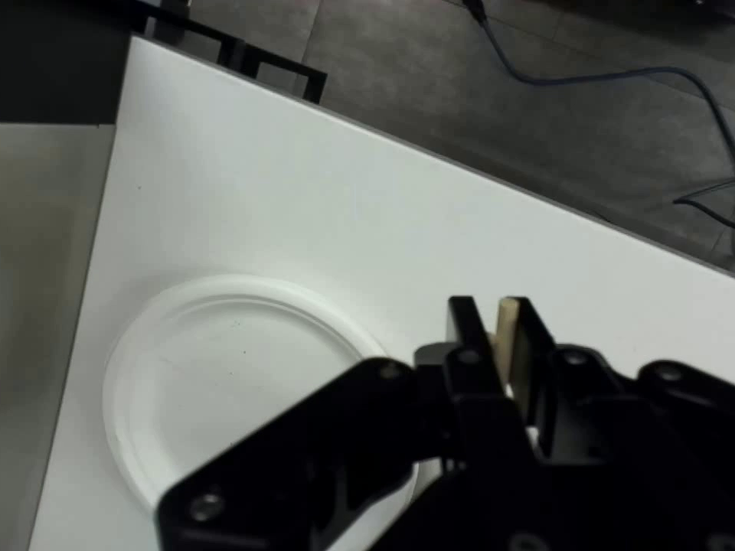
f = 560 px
Looking at the spot at pixel x=707, y=201 and the spot at pixel x=541, y=392, what sits nearer the lens is the spot at pixel x=541, y=392.
The depth at the spot at pixel x=171, y=138 is 36.4 cm.
The picture puts the spot at pixel x=241, y=109 at a depth of 35.0 cm.
Between the spot at pixel x=492, y=136 and the spot at pixel x=5, y=434, the nearer to the camera turns out to be the spot at pixel x=5, y=434.
The distance of the spot at pixel x=241, y=109 from the spot at pixel x=541, y=392 is about 28.2 cm.
Relative to the camera, the spot at pixel x=146, y=256 sits at a depth of 38.7 cm.
